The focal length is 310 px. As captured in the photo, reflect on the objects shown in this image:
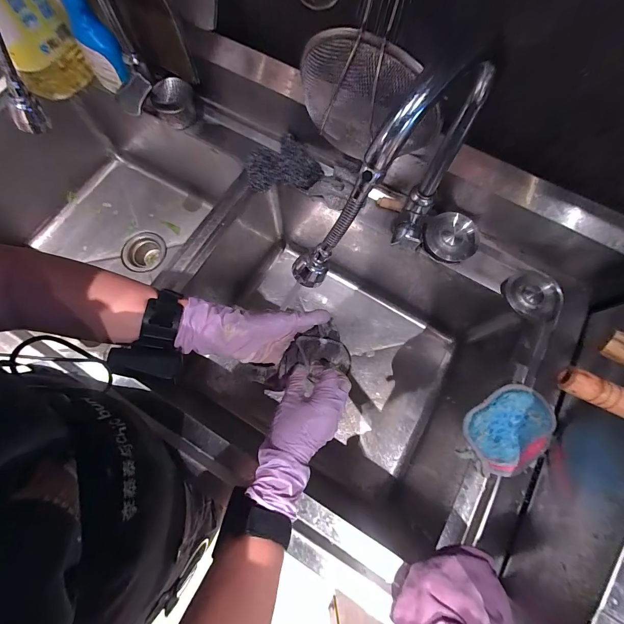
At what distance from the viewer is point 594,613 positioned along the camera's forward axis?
0.28 m

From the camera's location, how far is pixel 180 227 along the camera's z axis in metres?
0.81

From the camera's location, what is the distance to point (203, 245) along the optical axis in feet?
1.69

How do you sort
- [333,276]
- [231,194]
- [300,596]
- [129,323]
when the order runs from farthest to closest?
[300,596], [333,276], [231,194], [129,323]

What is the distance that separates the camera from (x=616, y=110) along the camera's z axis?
33.6 centimetres

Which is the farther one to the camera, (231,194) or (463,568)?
(231,194)

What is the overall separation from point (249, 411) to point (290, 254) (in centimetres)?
38.9

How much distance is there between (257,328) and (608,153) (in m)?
0.47

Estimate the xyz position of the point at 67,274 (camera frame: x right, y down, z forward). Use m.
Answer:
(-0.239, -0.037, 0.301)

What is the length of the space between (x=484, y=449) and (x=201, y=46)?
74.7cm

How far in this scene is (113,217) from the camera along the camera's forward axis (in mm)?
824

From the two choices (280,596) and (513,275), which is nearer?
(513,275)

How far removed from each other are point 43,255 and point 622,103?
616 millimetres

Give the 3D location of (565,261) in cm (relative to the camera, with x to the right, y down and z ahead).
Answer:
(41.6, -8.3, 50.7)

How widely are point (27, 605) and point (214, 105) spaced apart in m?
0.70

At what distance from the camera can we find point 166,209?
0.83 meters

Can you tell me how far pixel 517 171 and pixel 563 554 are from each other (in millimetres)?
477

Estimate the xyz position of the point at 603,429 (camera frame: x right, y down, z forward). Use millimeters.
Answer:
(352, 142, 373)

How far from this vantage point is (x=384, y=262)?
0.62 metres

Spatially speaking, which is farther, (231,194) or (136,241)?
(136,241)

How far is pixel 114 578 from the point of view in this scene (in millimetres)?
263

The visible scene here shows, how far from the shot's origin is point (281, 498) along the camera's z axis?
0.30m

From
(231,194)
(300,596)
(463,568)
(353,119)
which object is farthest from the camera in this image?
(300,596)
